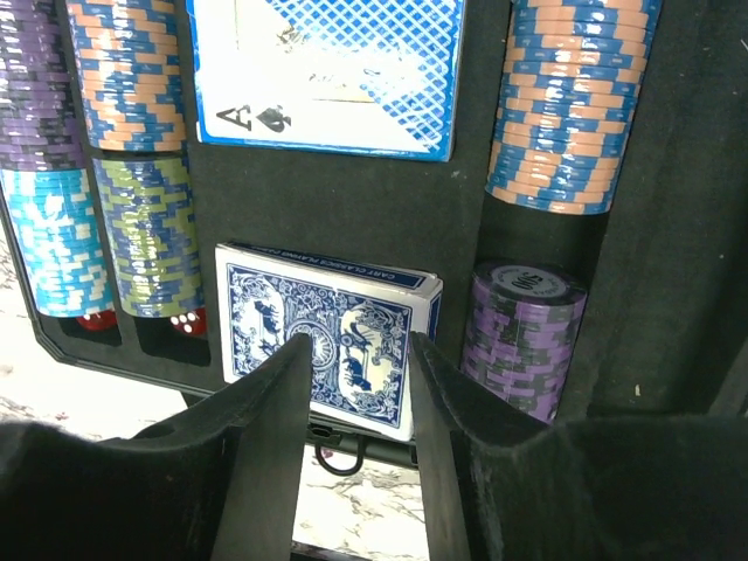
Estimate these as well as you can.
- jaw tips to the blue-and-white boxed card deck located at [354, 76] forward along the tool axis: 6.0 cm
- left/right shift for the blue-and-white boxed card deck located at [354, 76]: Left by 0.1 cm
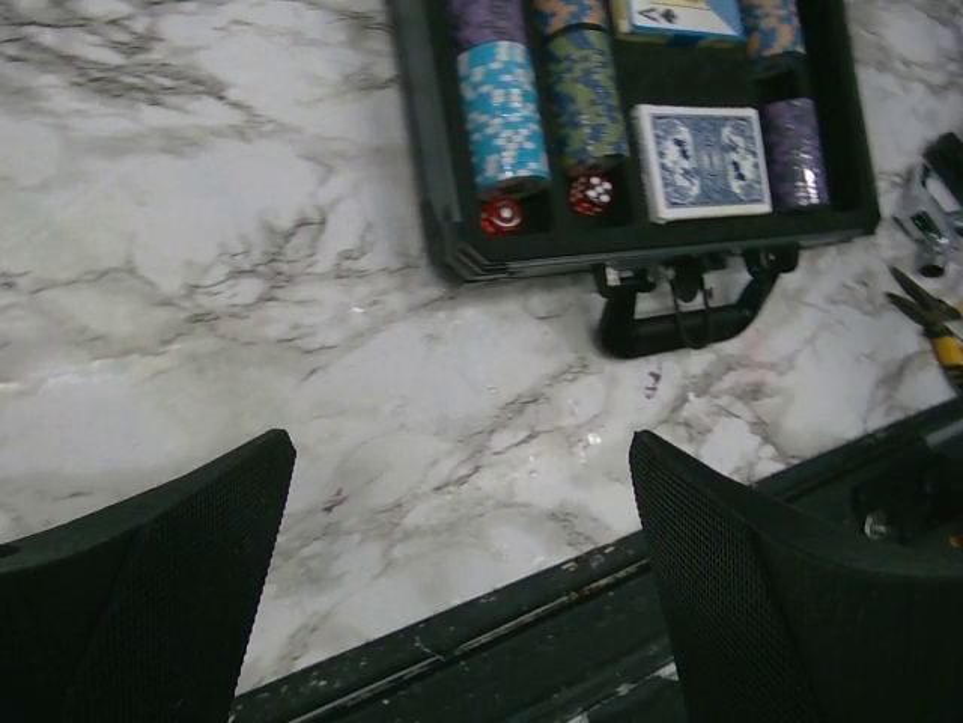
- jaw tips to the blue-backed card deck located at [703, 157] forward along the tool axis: 23.4 cm
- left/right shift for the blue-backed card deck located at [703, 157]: Right by 13.4 cm
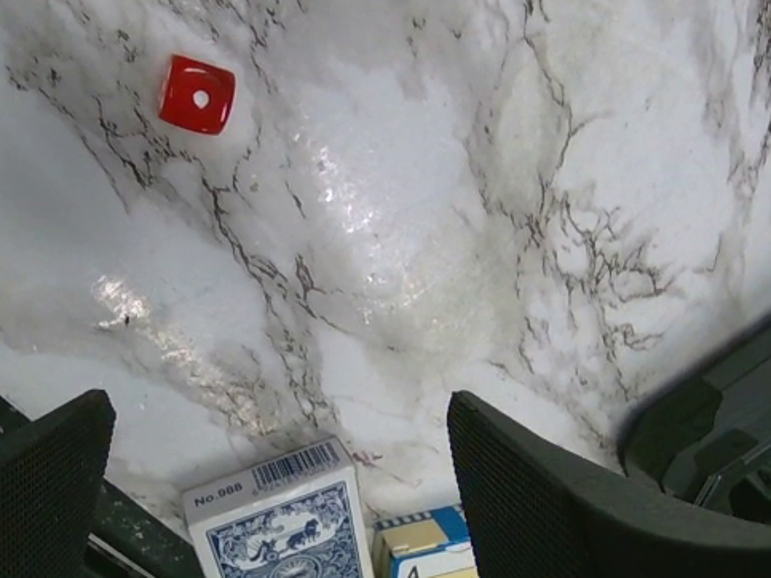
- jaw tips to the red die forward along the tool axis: 7.2 cm
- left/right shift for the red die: Left by 2.2 cm
